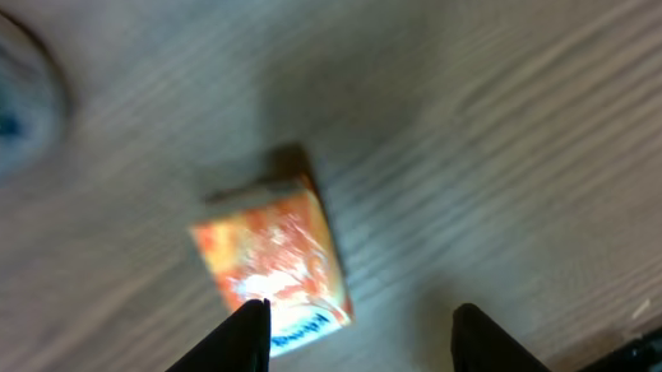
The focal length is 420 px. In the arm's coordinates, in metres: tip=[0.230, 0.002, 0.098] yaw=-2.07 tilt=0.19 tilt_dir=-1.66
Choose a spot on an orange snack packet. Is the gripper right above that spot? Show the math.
Orange snack packet: at (264, 245)
Spot straight below the gripper: (325, 169)
Offset right in the picture: about -0.028 m
Offset up in the picture: about -0.023 m
Picture right, in the arm's axes = (cos(yaw), sin(yaw)) = (cos(-2.07), sin(-2.07)) = (-0.479, -0.878)
Picture up, in the arm's axes = (-sin(yaw), cos(yaw)) = (0.878, -0.479)
Move = offset right * picture right + offset up * picture up = -0.028 * (-0.479, -0.878) + (-0.023) * (0.878, -0.479) = (-0.007, 0.036) m
New position = tip + move = (0.230, 0.002) + (-0.007, 0.036) = (0.223, 0.038) m
Length of the move = sqrt((-0.007)^2 + 0.036^2) = 0.037 m
Lined up (within 0.02 m)? 0.037 >= 0.02, so no
